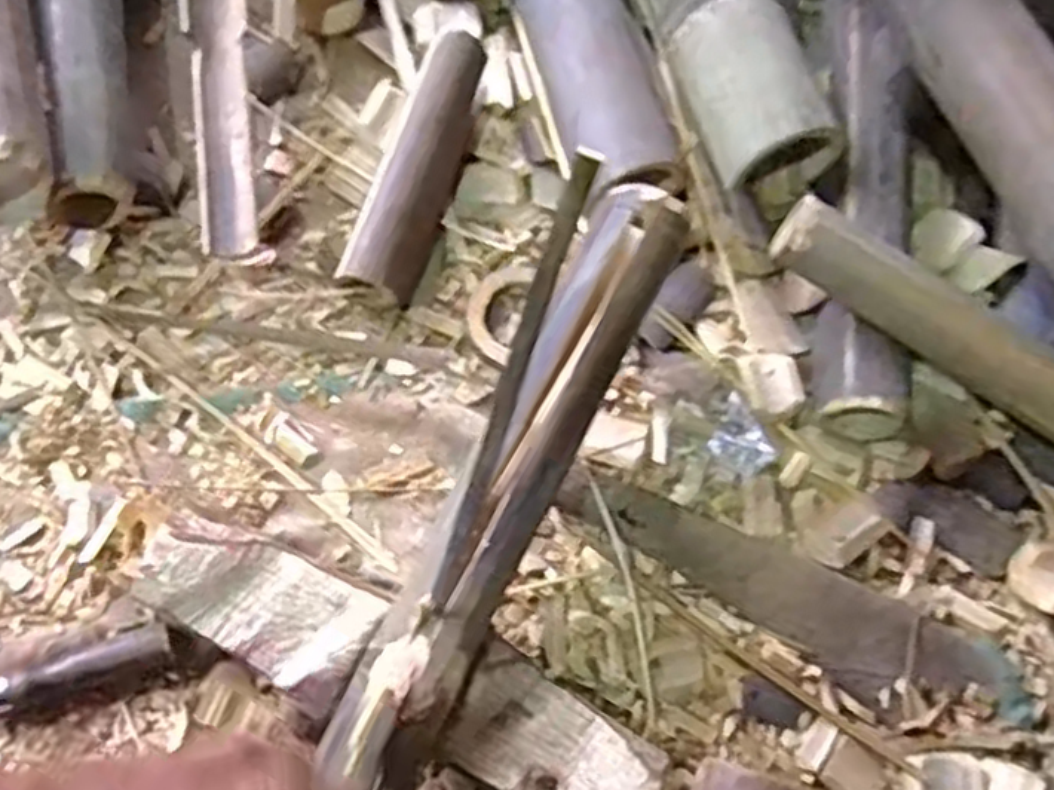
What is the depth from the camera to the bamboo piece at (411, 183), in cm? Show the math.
Opposite edges: (472, 34), (372, 292)
Actual size across the view ≈ 19.2 cm
Size in pixels = √((472 - 372)² + (292 - 34)²) = 277 px
Focal length ≈ 980 px
Depth = focal length × actual size / size in pixels = 980 × 19.2 / 277 = 67.9 cm
